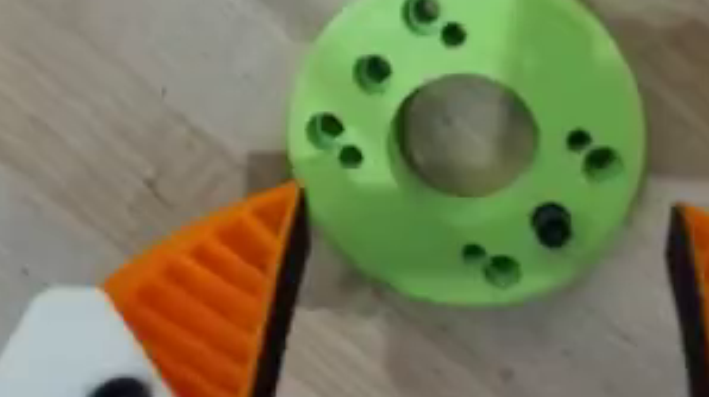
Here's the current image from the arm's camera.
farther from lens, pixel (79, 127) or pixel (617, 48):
Pixel (79, 127).
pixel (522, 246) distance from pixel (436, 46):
6 cm.
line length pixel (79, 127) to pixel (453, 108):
10 cm.
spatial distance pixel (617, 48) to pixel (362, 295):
10 cm.
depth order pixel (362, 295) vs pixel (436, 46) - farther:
Pixel (362, 295).
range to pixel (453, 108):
23 cm.
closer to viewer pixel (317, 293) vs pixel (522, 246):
Pixel (522, 246).
